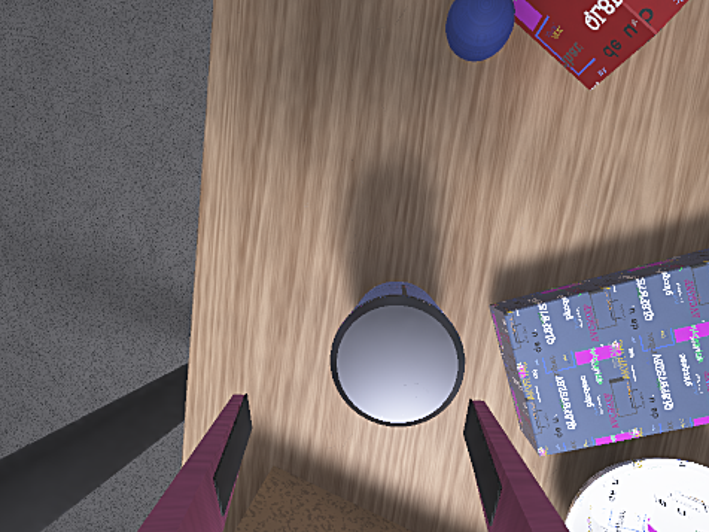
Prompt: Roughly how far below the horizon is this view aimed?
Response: 84 degrees

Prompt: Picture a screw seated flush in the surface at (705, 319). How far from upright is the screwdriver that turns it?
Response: 0 degrees

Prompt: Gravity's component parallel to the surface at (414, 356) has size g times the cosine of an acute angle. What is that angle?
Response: 90 degrees

